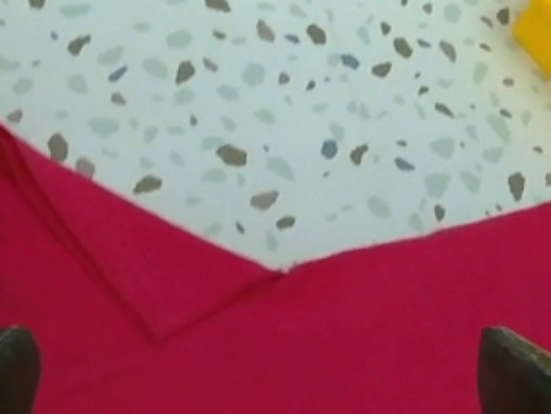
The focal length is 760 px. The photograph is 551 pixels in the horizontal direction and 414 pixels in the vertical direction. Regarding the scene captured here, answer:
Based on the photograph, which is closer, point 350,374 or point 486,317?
point 350,374

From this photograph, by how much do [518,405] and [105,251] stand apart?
362mm

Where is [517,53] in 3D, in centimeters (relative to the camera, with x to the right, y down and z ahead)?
(20.1, -12.7, 62.4)

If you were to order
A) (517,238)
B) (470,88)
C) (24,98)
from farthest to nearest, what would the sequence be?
(470,88) > (517,238) > (24,98)

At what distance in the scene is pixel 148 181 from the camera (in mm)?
487

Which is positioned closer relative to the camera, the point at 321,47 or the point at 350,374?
the point at 350,374

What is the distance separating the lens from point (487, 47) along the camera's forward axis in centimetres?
61.8

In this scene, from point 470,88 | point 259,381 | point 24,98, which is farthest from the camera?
point 470,88

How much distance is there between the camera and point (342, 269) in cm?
49.3

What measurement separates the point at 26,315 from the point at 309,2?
12.48 inches

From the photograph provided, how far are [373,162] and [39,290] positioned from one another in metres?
0.24

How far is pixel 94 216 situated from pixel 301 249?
0.13 meters

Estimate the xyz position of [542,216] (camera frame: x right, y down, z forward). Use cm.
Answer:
(19.8, 0.7, 55.4)

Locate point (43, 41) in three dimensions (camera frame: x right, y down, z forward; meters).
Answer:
(-0.155, -0.110, 0.512)

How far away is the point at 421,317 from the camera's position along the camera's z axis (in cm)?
49.3

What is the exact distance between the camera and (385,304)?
1.608 feet

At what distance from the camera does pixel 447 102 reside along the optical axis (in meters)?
0.58

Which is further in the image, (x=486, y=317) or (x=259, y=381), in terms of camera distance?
(x=486, y=317)

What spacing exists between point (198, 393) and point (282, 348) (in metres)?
0.06

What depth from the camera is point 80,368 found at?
42.5 cm

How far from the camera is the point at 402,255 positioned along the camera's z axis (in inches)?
20.09

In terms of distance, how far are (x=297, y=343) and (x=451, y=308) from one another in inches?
4.37

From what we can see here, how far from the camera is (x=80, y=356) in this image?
428 mm
